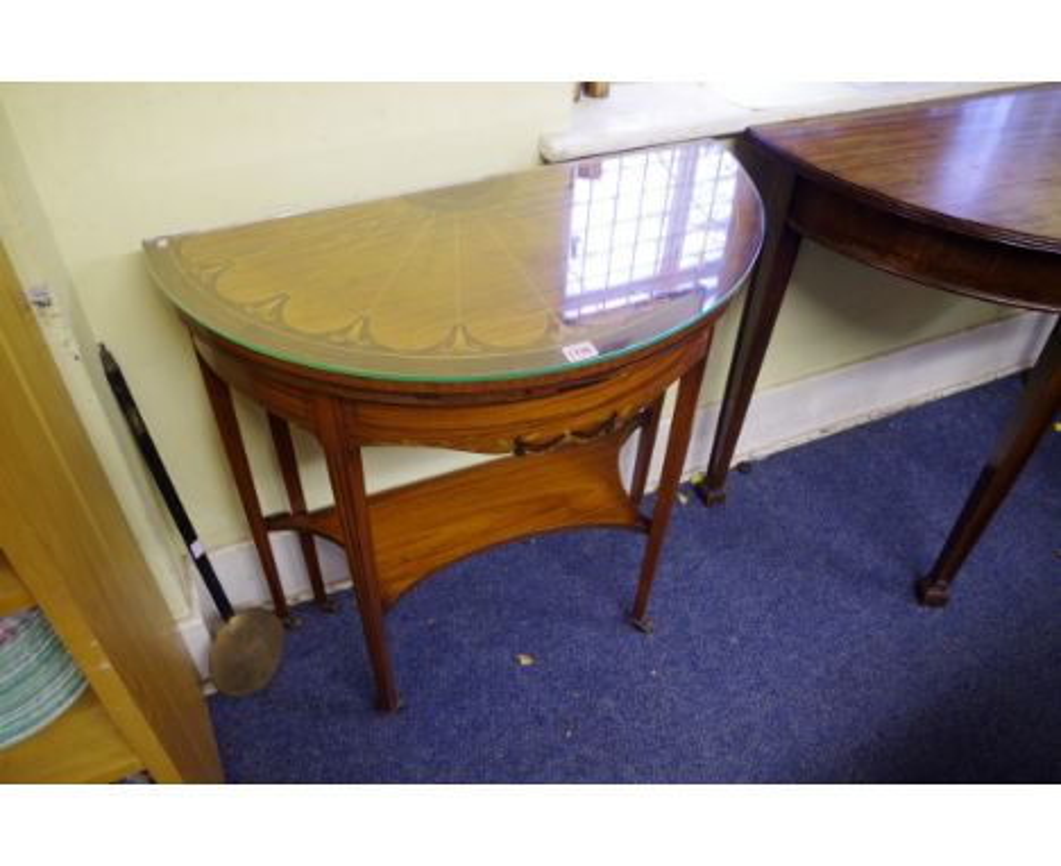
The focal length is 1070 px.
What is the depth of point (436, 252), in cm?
165.9
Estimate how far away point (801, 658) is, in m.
2.26
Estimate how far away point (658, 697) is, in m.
2.18
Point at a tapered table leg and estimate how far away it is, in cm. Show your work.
Location: (357, 545)
Opposite edges: (329, 400), (391, 710)
Size in the image = sqrt((391 - 329)**2 + (710 - 400)**2) = 316 px
Real size ~ 48.5 cm
Depth = focal length * real size / size in the image = 1070 * 48.5 / 316 = 164.2 cm
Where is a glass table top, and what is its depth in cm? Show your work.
Location: (479, 268)
Opposite edges: (175, 304), (760, 236)
Size in the image = sqrt((760 - 175)**2 + (304 - 236)**2) = 589 px
Real size ~ 88.9 cm
Depth = focal length * real size / size in the image = 1070 * 88.9 / 589 = 161.5 cm
